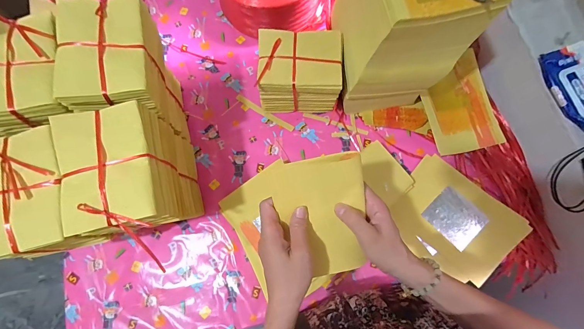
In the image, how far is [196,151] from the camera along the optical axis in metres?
0.65

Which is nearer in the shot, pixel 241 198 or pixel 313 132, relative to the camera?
pixel 241 198

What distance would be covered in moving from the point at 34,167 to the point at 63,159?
0.135ft

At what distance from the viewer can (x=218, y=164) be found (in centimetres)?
65.1

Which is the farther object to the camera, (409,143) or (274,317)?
(409,143)

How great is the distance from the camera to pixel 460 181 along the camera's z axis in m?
0.61

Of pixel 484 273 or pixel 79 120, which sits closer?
pixel 79 120

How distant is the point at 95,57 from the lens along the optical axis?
0.40m

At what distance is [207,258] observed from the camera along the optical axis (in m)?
0.60

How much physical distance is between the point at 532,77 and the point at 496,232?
1.025 feet

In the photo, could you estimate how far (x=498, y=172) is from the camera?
0.61m

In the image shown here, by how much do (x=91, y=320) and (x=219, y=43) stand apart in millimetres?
661

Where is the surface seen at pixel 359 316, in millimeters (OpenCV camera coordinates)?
(96, 216, 411)

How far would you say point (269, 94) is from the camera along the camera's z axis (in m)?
0.58

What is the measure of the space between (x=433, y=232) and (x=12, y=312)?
1674mm

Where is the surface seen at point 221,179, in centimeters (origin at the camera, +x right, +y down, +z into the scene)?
(-15.7, 3.2, 64.5)

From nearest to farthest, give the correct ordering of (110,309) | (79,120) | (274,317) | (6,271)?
(274,317), (79,120), (110,309), (6,271)

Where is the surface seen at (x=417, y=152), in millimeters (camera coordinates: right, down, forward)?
(283, -28, 653)

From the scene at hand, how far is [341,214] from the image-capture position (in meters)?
0.35

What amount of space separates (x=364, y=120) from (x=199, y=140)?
0.38m

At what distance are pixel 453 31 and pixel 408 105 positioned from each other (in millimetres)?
240

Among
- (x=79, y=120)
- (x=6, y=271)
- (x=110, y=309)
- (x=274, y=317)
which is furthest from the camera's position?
(x=6, y=271)

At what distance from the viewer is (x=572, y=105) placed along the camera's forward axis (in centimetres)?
51.7
